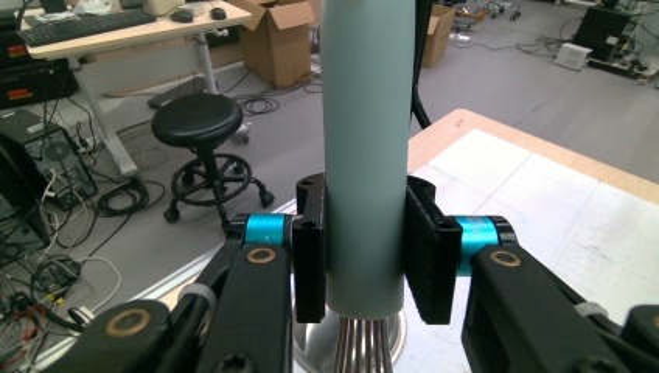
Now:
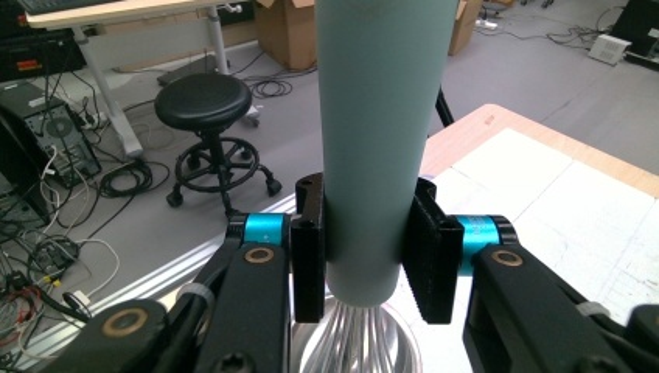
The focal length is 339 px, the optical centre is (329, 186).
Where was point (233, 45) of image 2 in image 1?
[219, 67]
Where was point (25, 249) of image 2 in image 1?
[28, 270]
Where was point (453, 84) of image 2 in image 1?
[429, 93]
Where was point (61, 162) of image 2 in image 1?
[59, 185]
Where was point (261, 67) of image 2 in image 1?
[248, 86]
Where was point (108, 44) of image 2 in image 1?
[99, 71]
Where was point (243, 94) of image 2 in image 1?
[235, 111]
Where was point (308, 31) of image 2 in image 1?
[291, 51]
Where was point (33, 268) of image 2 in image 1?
[36, 287]
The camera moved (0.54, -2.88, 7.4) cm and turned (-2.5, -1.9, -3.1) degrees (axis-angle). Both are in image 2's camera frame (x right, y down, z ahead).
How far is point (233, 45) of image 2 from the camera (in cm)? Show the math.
In image 1: (219, 67)
Lens distortion: small
With the camera's turn undone = (219, 67) rotated by (2.5, 1.9, 3.1) degrees = (237, 46)
Parallax in x = 237 − 233 = 4 px, too small to triangulate
Depth ≈ 250.7 cm
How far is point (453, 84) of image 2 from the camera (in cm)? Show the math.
In image 1: (429, 93)
Lens distortion: small
With the camera's turn undone = (429, 93) rotated by (2.5, 1.9, 3.1) degrees = (448, 82)
Parallax in x = 448 − 453 = -5 px, too small to triangulate
Depth ≈ 224.1 cm
